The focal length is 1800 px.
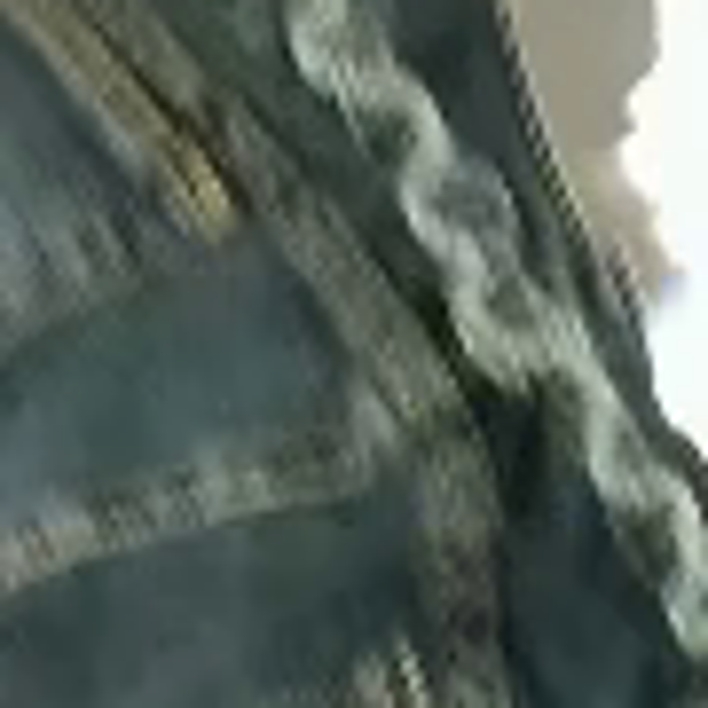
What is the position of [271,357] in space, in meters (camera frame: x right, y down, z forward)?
(-0.015, 0.001, 0.339)

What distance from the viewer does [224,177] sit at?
346 mm

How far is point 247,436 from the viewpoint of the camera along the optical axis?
13.27 inches

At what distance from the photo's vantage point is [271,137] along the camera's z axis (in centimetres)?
34.0

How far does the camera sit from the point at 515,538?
1.069 ft

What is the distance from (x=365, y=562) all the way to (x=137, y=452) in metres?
0.048

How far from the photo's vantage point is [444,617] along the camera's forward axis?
331mm

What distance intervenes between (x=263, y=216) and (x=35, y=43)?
0.187 ft

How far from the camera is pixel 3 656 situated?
33.5cm

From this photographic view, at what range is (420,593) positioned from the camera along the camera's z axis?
0.330 m

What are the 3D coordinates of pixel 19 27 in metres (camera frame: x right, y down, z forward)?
(-0.064, -0.062, 0.355)

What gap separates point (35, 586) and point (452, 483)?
0.081 metres

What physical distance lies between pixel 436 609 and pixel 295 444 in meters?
0.040

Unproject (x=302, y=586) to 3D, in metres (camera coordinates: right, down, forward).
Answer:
(-0.009, 0.042, 0.331)

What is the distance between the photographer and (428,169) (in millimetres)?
281

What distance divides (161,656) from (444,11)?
0.416 ft

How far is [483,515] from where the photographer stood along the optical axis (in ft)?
1.080

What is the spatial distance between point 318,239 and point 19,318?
0.061 m
